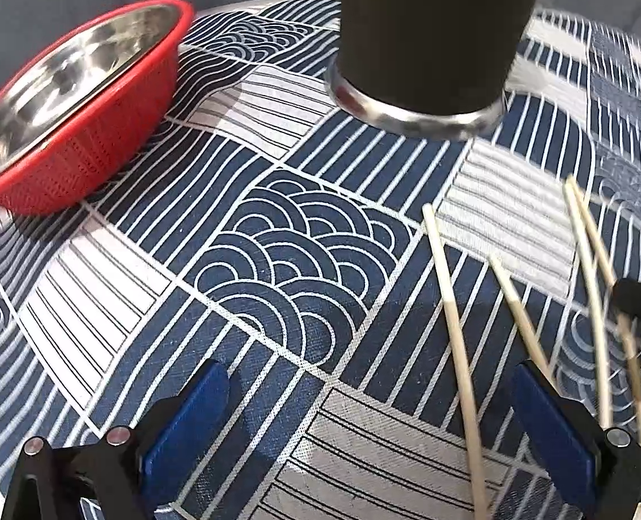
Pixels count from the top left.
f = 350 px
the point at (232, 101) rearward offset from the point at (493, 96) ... 0.031m
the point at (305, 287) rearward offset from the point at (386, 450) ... 0.031m
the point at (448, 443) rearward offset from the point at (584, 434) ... 0.045m
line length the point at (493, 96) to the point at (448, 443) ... 0.176m
